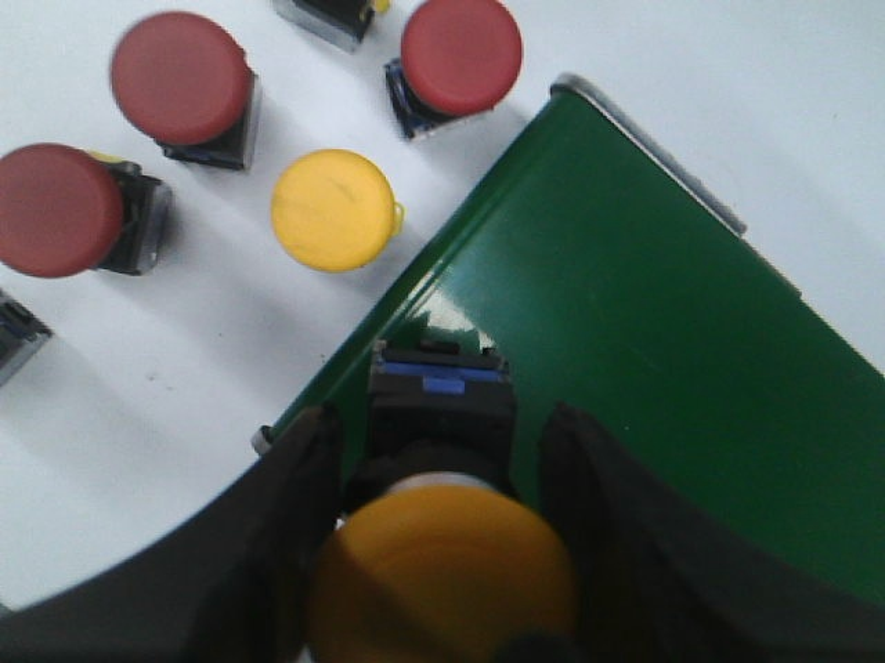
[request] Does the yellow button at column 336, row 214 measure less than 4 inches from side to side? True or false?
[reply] True.
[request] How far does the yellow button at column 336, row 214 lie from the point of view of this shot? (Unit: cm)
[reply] 20.7 centimeters.
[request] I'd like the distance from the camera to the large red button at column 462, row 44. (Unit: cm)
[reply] 20.7 centimeters.
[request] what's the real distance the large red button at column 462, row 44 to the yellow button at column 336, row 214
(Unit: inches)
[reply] 2.5 inches.
